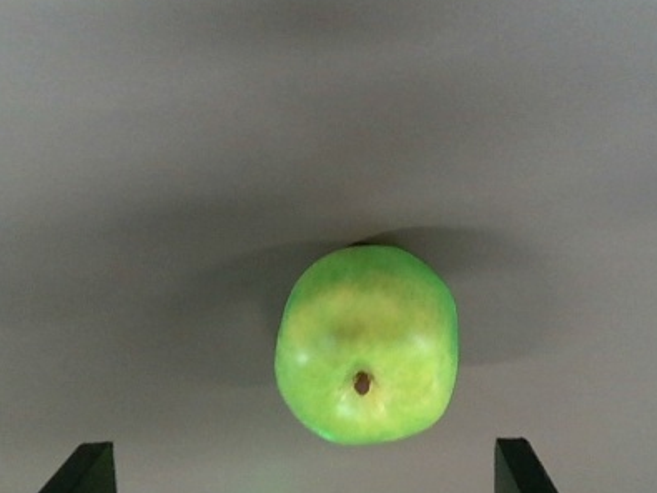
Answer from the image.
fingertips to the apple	1.9 cm right, 0.0 cm up and 8.8 cm forward
